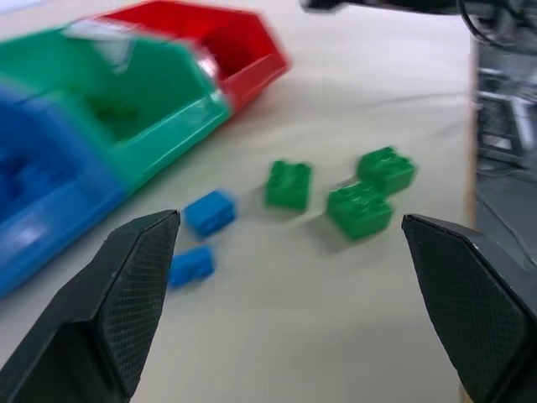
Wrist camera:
will need to grip the green stud-topped block near x=288, y=184, how wide is it
Measure in inches.
1.2 inches
For my lab report, what is the width of the blue block near x=210, y=213, in inches?
1.3 inches, roughly.
In this image, which is closer: the green stud-topped block near x=288, y=184 or the red block near x=245, y=52?
That's the green stud-topped block.
What depth would a depth sensor at the camera report for the blue bin near x=59, y=189, in inches?
7.3 inches.
